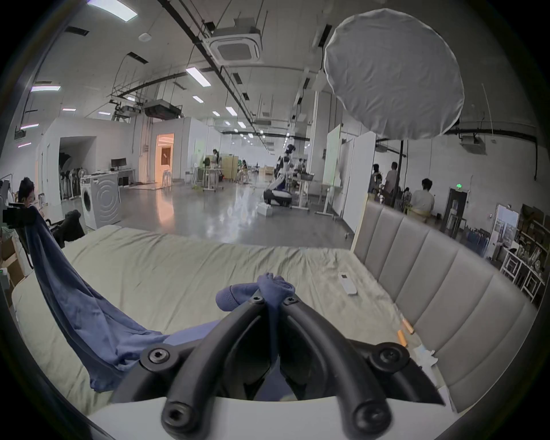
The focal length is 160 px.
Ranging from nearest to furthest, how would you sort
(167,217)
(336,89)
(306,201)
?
1. (336,89)
2. (167,217)
3. (306,201)

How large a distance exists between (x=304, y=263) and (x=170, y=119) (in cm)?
815.5

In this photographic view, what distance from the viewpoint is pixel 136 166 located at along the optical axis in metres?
5.145

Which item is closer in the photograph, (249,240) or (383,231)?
(383,231)

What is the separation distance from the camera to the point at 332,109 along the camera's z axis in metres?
4.826

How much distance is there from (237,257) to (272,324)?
0.764 meters

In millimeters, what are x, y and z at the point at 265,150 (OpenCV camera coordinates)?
(-434, -3130, 6827)

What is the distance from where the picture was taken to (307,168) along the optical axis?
5567 mm

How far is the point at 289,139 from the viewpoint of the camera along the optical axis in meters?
6.616

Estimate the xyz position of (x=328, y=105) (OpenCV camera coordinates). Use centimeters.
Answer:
(193.6, -418.6, 479.3)

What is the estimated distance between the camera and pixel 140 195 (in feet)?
13.192

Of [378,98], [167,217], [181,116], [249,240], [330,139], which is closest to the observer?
[378,98]

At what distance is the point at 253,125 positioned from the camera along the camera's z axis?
6.662 metres

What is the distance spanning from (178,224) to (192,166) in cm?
503.8

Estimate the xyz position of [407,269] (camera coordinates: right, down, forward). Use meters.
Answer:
(0.532, 0.197, 0.494)

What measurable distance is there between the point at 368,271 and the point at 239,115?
8147 mm

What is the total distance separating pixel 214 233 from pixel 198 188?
3770 millimetres

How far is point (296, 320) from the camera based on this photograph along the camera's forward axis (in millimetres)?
72

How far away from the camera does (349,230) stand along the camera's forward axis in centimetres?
287.3

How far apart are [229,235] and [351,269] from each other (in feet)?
5.847

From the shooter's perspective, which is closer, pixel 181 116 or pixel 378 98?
pixel 378 98

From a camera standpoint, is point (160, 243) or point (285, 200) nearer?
point (160, 243)

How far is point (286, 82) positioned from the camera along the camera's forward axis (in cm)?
497.1
